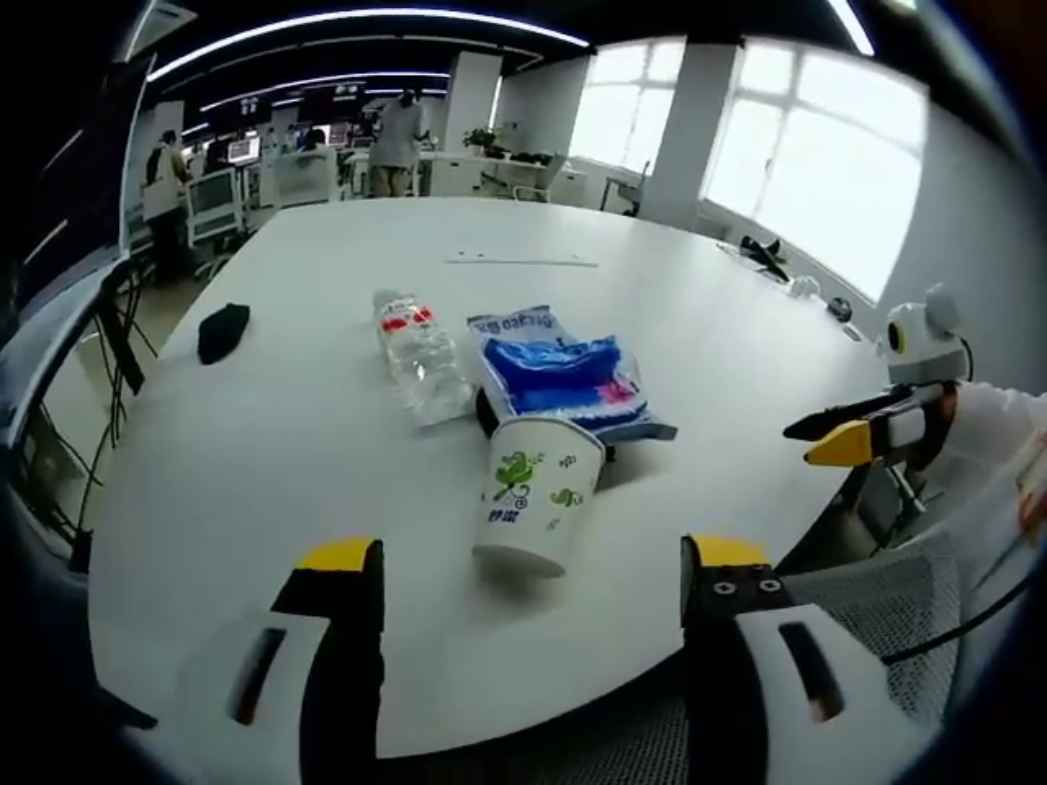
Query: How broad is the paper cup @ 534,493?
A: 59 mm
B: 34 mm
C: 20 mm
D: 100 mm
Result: A
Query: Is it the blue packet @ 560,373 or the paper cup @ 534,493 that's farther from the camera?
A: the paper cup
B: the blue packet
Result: B
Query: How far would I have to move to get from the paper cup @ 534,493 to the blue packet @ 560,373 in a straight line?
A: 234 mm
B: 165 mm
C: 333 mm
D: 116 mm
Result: D
